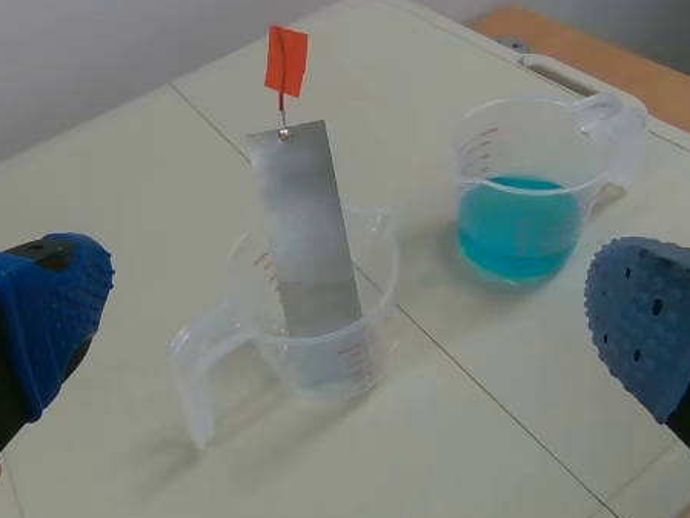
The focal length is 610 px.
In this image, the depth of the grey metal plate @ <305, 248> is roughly 34.6 cm.
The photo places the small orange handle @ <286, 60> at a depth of 30.7 cm.
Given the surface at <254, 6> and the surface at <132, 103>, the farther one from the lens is the surface at <254, 6>.
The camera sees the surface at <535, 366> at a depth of 36.4 cm.
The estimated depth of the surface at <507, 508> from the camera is 31.3 cm.
